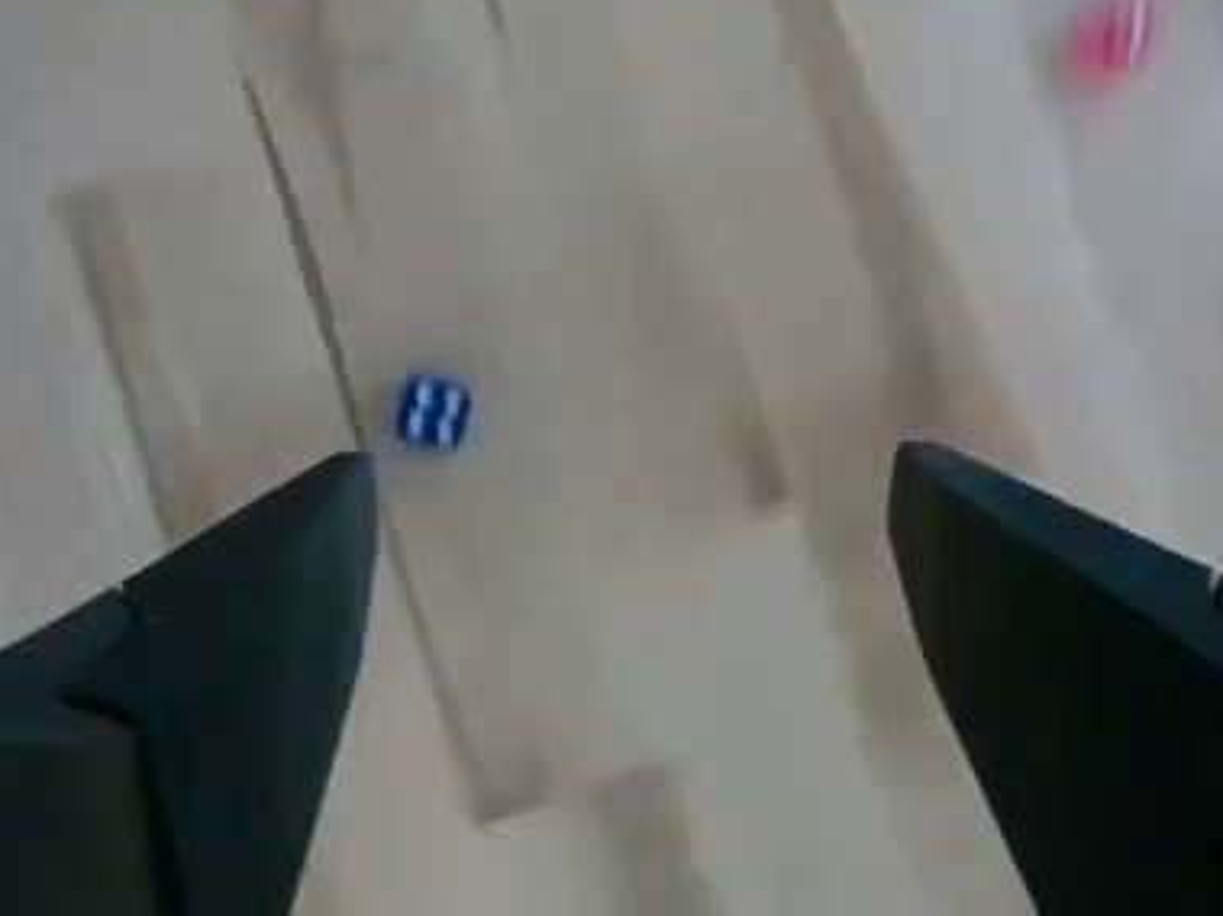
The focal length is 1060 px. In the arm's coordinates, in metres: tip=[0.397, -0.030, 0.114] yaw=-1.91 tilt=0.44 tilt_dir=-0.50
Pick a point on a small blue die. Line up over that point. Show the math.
Small blue die: pixel (437, 401)
Going straight down, the gripper lands at: (560, 460)
Offset right in the picture ≈ -0.026 m
Offset up in the picture ≈ 0.012 m
Picture right, in the arm's axes = (cos(yaw), sin(yaw)) = (cos(-1.91), sin(-1.91)) = (-0.333, -0.943)
Picture up, in the arm's axes = (-sin(yaw), cos(yaw)) = (0.943, -0.333)
Move = offset right × picture right + offset up × picture up = -0.026 × (-0.333, -0.943) + 0.012 × (0.943, -0.333) = (0.020, 0.021) m
New position = tip + move = (0.397, -0.030) + (0.020, 0.021) = (0.417, -0.009) m
Length of the move = √(0.020² + 0.021²) = 0.029 m
Already lined up (within 0.02 m)? 0.029 ≥ 0.02, so no
